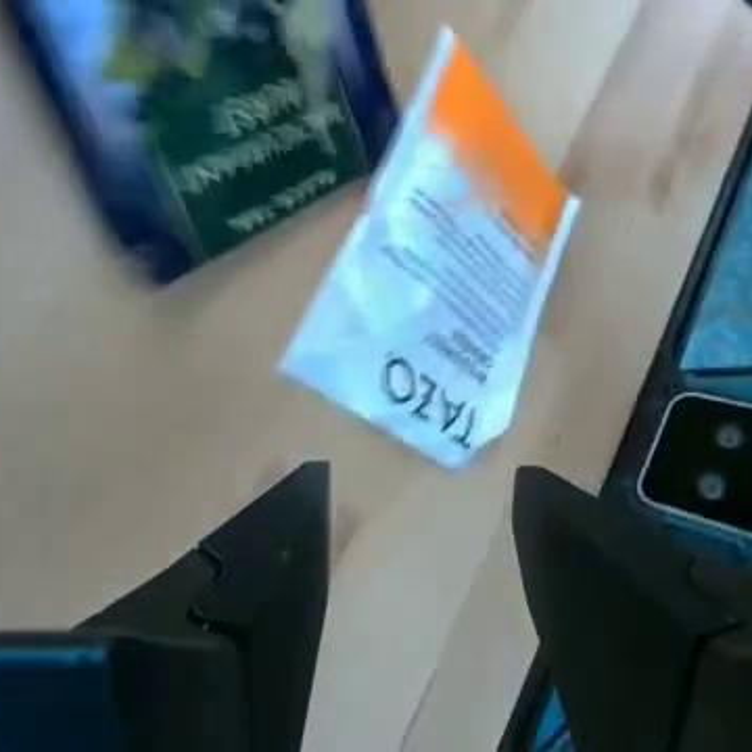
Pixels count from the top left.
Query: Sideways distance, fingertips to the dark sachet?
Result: 1.3 inches to the left
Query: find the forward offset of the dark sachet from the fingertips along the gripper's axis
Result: 0.8 inches
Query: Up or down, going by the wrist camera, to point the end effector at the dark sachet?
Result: up
